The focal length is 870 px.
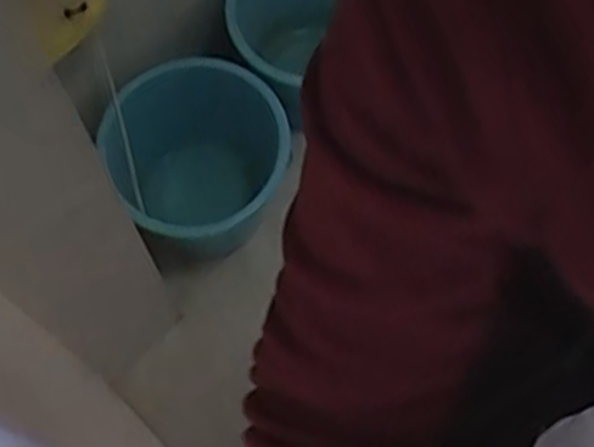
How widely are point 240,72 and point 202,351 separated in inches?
19.54

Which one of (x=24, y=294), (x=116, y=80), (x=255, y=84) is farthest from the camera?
(x=255, y=84)

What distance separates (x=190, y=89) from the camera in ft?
4.894

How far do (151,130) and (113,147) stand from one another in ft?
0.240

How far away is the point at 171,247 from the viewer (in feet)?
4.714

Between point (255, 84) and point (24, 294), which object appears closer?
point (24, 294)

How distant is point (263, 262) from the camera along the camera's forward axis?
5.270ft

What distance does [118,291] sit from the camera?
1374 millimetres

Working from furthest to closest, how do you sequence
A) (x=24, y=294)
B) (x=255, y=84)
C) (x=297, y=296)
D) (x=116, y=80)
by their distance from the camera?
(x=255, y=84)
(x=116, y=80)
(x=24, y=294)
(x=297, y=296)

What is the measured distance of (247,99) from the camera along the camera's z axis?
5.087 feet

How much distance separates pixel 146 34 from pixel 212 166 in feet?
0.936

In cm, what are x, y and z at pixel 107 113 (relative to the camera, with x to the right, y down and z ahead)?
(-31.3, -18.1, 142.9)

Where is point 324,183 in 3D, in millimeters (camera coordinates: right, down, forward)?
(11, -17, 364)

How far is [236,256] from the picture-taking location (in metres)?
1.559

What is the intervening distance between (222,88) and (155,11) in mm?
198

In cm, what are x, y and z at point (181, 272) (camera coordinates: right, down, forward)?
(-19.5, 8.2, 147.4)

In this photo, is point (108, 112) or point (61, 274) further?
point (108, 112)

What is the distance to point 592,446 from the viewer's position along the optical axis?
1.381m

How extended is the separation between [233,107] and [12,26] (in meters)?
0.553

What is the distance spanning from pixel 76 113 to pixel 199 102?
0.833ft

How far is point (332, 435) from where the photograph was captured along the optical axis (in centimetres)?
38.8

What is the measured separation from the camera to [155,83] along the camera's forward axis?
1.469 metres

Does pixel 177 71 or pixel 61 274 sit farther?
pixel 177 71
